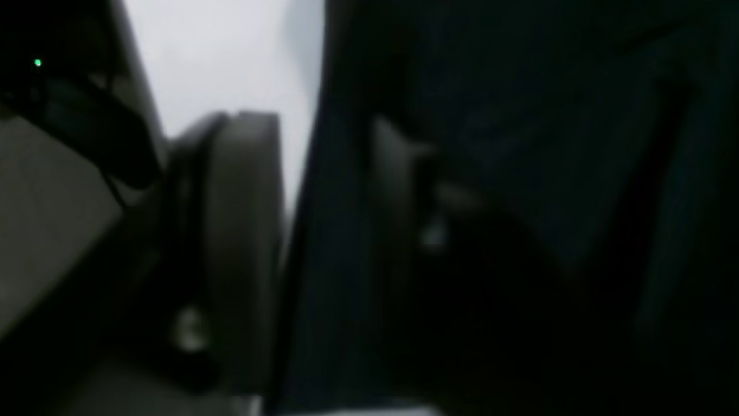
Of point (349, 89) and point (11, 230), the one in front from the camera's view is point (349, 89).
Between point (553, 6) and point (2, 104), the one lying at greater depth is point (2, 104).
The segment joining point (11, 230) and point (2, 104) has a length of 6.2 inches.
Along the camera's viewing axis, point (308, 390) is 5.7 inches out.
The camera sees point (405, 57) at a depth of 5.8 inches.
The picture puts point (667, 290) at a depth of 8.3 inches.
